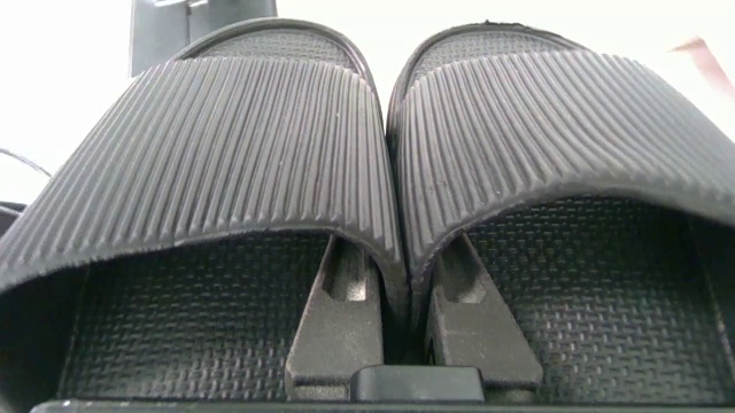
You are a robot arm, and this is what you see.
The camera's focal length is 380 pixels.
The camera is separated from the spot at pixel x=304, y=37 by 0.14 m.
The distance from the spot at pixel x=304, y=37 to the spot at pixel x=507, y=37 is 0.08 m.
In camera coordinates, the spot at pixel x=507, y=37 has a depth of 0.14 m.
In this image, the depth of the spot at pixel x=690, y=59 is roughly 0.60 m.
